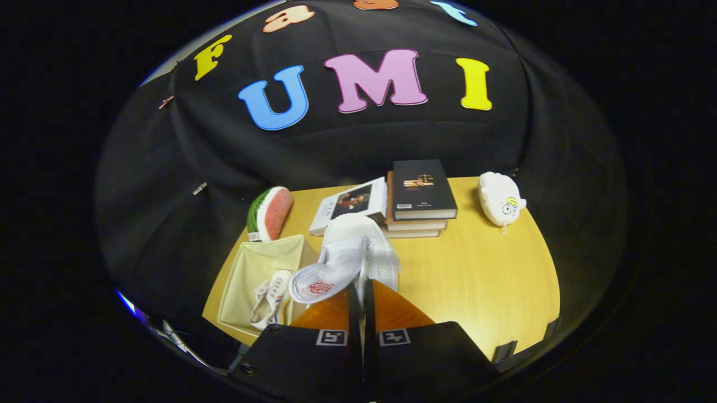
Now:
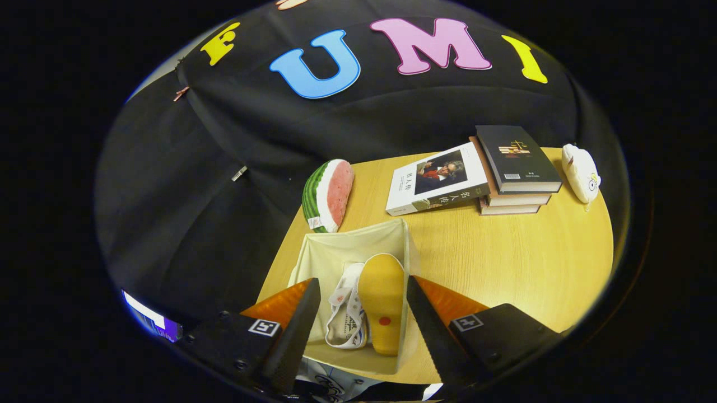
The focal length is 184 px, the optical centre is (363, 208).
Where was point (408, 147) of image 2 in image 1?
[341, 177]
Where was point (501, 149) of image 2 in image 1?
[405, 182]
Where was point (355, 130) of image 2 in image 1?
[298, 160]
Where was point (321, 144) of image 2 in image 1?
[270, 171]
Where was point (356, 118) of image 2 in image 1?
[299, 150]
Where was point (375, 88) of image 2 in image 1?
[317, 126]
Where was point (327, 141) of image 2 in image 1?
[275, 169]
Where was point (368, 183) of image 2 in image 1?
[302, 208]
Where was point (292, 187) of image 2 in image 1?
[243, 206]
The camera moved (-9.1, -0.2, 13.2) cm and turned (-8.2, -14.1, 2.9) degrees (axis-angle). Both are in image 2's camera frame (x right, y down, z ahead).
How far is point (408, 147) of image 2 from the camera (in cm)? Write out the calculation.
Match in image 1: (341, 177)
Lens distortion: too large to triangulate
Depth by eye ≈ 69.4 cm
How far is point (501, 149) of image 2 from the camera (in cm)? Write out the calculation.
Match in image 1: (405, 182)
Lens distortion: too large to triangulate
Depth by eye ≈ 33.5 cm
